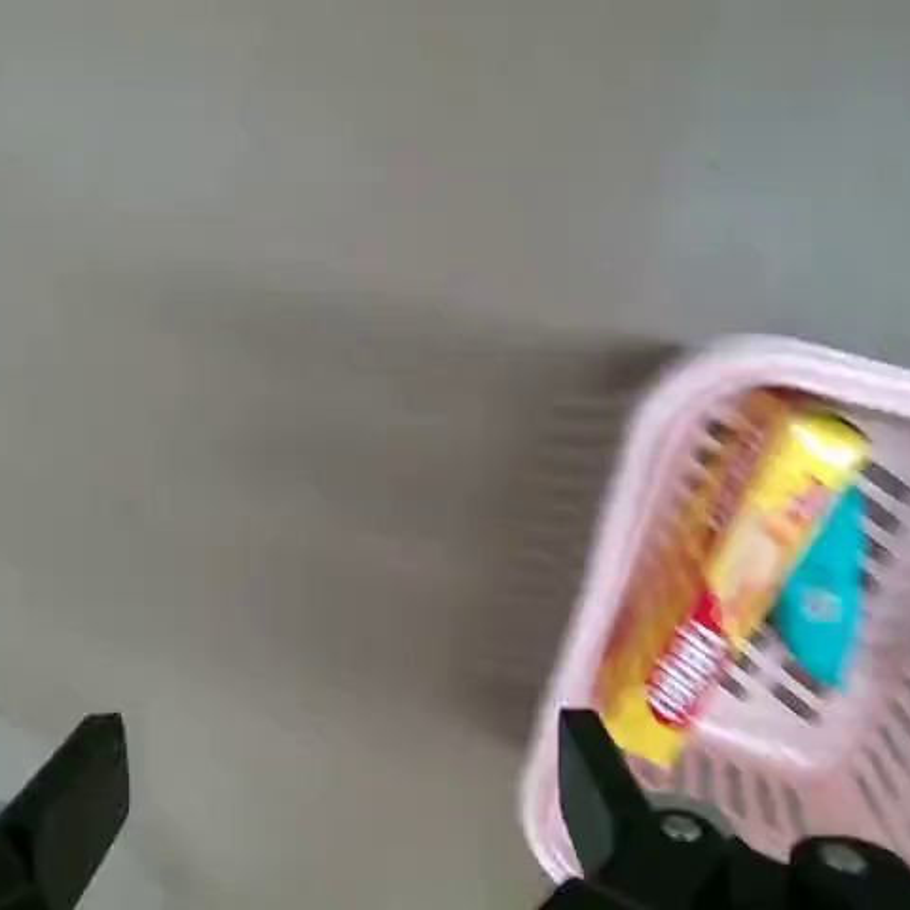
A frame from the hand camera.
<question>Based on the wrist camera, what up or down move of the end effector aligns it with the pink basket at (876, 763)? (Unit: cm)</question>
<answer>down: 14.3</answer>
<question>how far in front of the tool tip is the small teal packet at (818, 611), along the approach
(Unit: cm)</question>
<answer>22.5</answer>
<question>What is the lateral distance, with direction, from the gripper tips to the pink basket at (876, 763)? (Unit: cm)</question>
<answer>right: 27.8</answer>
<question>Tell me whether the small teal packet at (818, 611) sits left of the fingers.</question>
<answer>no</answer>
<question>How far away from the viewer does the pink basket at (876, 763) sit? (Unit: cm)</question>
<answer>40.4</answer>
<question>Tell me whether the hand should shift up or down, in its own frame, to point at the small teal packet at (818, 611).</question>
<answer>down</answer>
